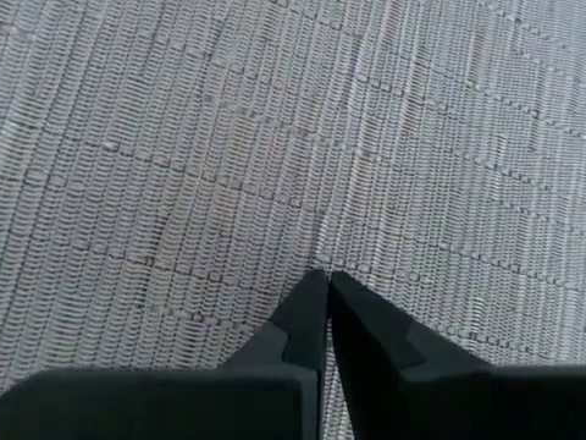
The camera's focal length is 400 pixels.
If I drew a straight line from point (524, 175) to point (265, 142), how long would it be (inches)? 3.9 in.
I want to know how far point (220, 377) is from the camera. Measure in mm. 35 mm.
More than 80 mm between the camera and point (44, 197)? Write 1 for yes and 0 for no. 1
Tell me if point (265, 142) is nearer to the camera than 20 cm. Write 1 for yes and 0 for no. 1
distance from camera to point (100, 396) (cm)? 3.4 cm.
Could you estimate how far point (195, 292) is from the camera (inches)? 4.5 in.
